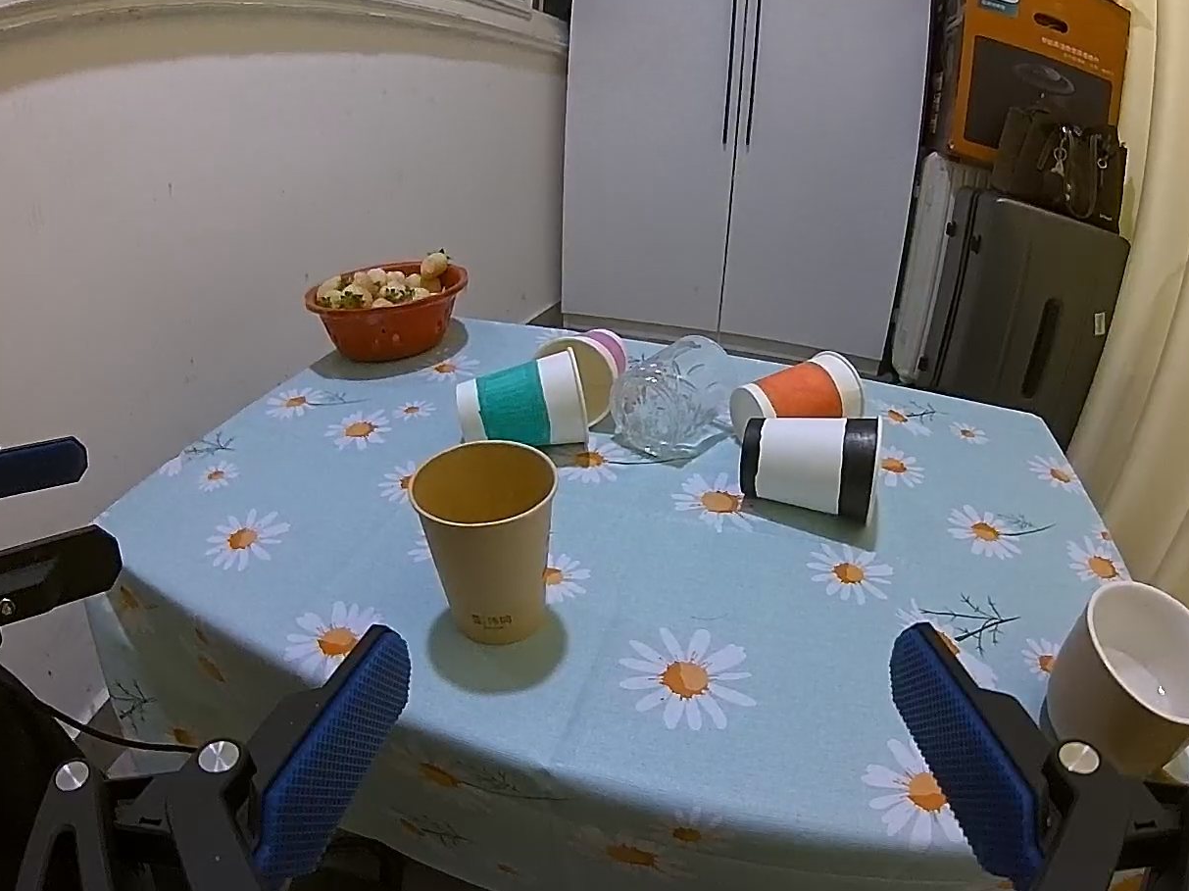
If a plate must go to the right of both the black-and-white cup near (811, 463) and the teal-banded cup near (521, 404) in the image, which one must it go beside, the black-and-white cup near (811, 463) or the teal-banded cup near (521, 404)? the black-and-white cup
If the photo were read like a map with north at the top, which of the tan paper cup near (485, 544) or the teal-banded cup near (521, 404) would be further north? the teal-banded cup
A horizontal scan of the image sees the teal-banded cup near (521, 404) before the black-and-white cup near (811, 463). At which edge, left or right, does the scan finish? right
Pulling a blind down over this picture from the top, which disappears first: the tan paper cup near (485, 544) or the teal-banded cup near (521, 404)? the teal-banded cup
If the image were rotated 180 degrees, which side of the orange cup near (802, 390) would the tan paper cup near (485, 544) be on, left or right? right
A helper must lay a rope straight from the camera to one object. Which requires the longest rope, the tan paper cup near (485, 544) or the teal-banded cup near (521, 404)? the teal-banded cup
